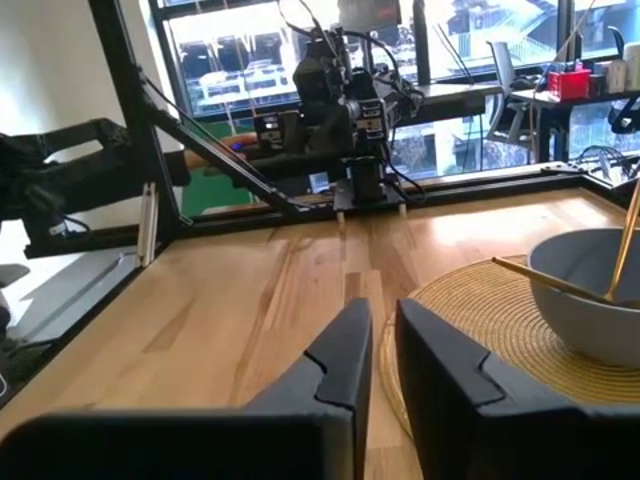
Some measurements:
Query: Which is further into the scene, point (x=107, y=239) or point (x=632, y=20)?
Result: point (x=632, y=20)
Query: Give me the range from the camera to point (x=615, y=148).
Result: 3.018 metres
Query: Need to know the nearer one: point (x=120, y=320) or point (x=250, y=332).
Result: point (x=250, y=332)
